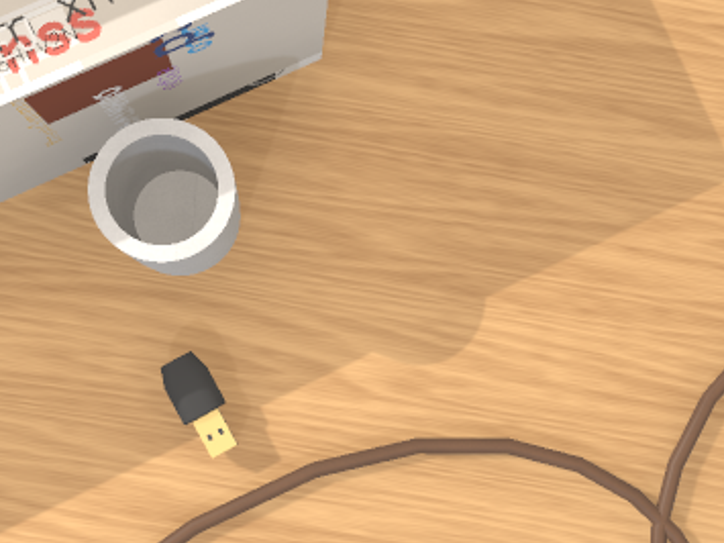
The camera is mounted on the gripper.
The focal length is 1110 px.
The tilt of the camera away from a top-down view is 6 degrees.
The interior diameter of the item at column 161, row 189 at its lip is 2.8 centimetres.
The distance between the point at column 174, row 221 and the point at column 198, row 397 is 5.3 centimetres.
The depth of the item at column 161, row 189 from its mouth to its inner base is 4.8 centimetres.
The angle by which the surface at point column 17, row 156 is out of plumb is 0 degrees.
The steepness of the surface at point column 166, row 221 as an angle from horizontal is 0 degrees.
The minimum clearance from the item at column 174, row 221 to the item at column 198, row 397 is 2.2 centimetres.
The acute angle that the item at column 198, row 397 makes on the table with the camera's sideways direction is 61 degrees.
